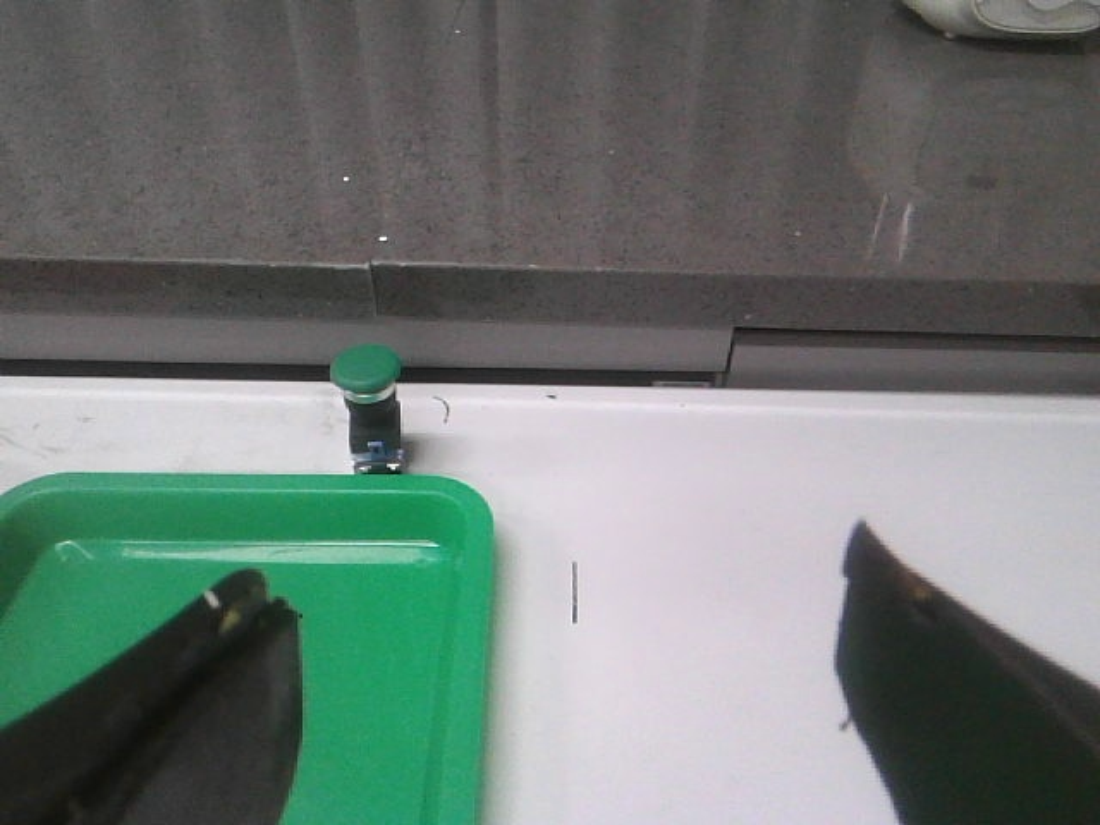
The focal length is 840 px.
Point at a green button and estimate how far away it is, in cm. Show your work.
Position in the image: (368, 368)
Endpoints: (330, 374), (401, 365)
Span in pixels = sqrt((401 - 330)^2 + (374 - 365)^2) = 72 px
True span ≈ 3.8 cm
Distance from the camera = focal length * true span / span in pixels = 840 * 3.8 / 72 = 44.3 cm
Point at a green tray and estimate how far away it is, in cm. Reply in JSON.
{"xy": [380, 559], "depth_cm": 45.0}
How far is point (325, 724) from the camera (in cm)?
37.9
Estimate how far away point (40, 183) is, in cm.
56.0
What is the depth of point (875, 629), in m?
0.103
